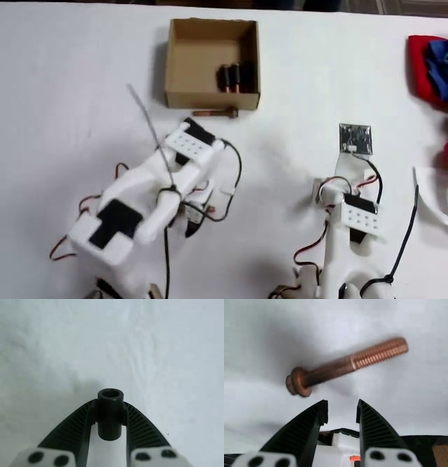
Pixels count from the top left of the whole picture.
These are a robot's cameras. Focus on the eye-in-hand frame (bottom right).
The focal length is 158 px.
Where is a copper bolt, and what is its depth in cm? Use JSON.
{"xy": [346, 367], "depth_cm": 11.6}
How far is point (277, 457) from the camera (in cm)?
7.3
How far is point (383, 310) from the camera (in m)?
0.087
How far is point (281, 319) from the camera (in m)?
0.094
